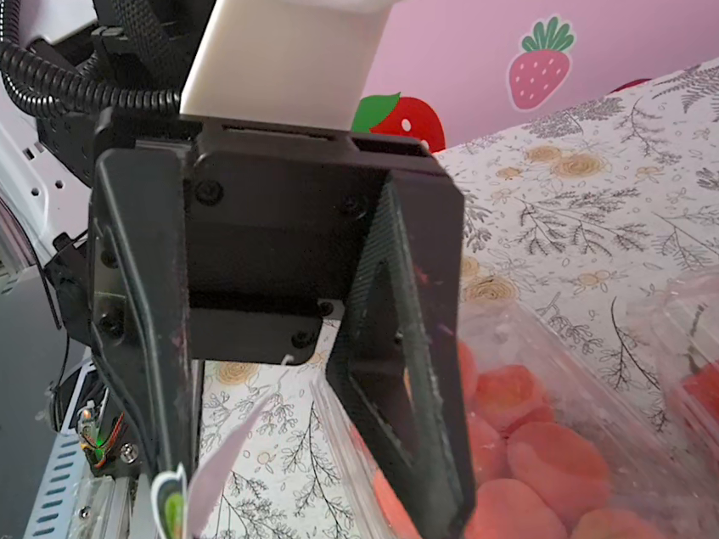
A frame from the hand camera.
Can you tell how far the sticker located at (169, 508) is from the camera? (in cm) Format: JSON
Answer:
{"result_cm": 7.4}
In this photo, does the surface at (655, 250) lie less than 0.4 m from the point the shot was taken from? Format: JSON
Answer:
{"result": false}
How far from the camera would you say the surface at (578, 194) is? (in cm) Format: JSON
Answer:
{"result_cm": 58.0}
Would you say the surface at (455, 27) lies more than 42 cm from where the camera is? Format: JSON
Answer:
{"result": true}
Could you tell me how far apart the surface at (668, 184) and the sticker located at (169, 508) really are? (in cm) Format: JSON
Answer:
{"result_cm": 56.3}
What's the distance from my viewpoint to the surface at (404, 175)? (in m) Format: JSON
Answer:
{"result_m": 0.158}
